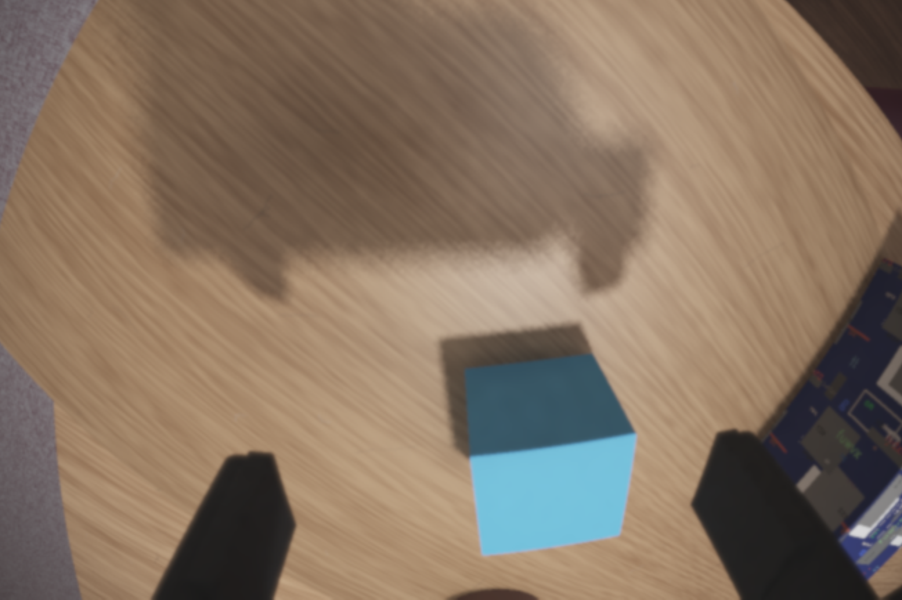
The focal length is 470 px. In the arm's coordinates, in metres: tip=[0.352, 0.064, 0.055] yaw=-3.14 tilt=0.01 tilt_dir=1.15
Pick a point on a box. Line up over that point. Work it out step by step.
Box: at (894, 412)
Where the gripper would land: (480, 328)
Offset right in the picture: about 0.165 m
Offset up in the picture: about -0.023 m
Picture right, in the arm's axes = (cos(yaw), sin(yaw)) = (cos(-3.14), sin(-3.14)) = (-1.000, -0.002)
Picture up, in the arm's axes = (-sin(yaw), cos(yaw)) = (0.002, -1.000)
Move = offset right * picture right + offset up * picture up = 0.165 * (-1.000, -0.002) + (-0.023) * (0.002, -1.000) = (-0.165, 0.023) m
New position = tip + move = (0.352, 0.064) + (-0.165, 0.023) = (0.187, 0.087) m
Length of the move = sqrt((-0.165)^2 + 0.023^2) = 0.167 m
Lined up already (within 0.02 m)? 0.167 >= 0.02, so no
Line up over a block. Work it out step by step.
Block: at (547, 454)
Where the gripper would land: (480, 328)
Offset right in the picture: about 0.016 m
Offset up in the picture: about -0.016 m
Picture right, in the arm's axes = (cos(yaw), sin(yaw)) = (cos(-3.14), sin(-3.14)) = (-1.000, -0.002)
Picture up, in the arm's axes = (-sin(yaw), cos(yaw)) = (0.002, -1.000)
Move = offset right * picture right + offset up * picture up = 0.016 * (-1.000, -0.002) + (-0.016) * (0.002, -1.000) = (-0.016, 0.016) m
New position = tip + move = (0.352, 0.064) + (-0.016, 0.016) = (0.336, 0.080) m
Length of the move = sqrt((-0.016)^2 + 0.016^2) = 0.023 m
Lined up already (within 0.02 m)? 0.023 >= 0.02, so no
